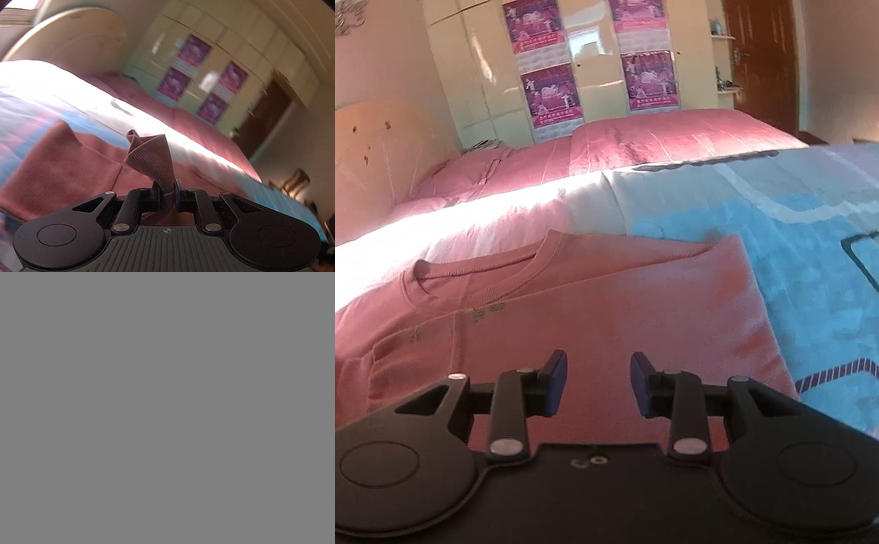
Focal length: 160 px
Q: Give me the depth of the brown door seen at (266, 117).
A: 309 centimeters
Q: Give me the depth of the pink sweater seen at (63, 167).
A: 17 centimeters
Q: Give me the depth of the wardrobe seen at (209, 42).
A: 201 centimeters
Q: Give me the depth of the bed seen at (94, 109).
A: 33 centimeters
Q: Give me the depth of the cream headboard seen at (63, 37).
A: 58 centimeters
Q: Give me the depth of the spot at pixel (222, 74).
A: 226 centimeters
